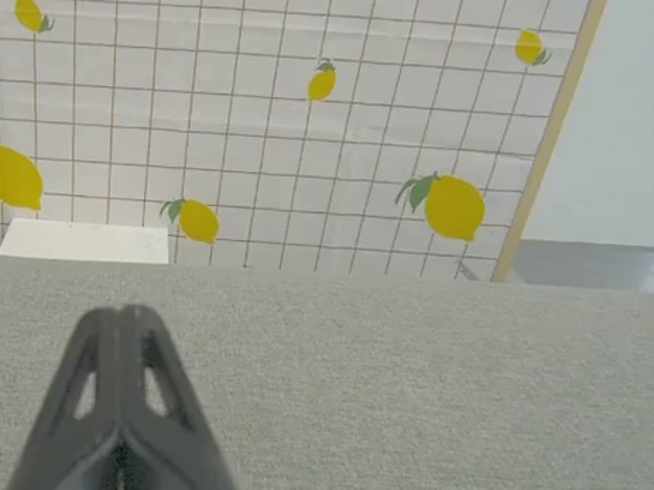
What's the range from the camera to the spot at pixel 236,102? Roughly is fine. 88 centimeters
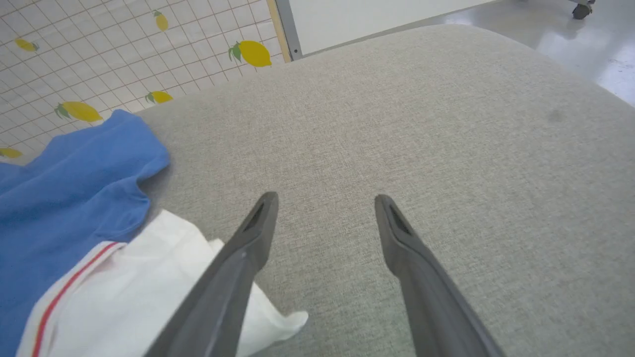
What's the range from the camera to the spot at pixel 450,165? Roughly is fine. 18 centimeters
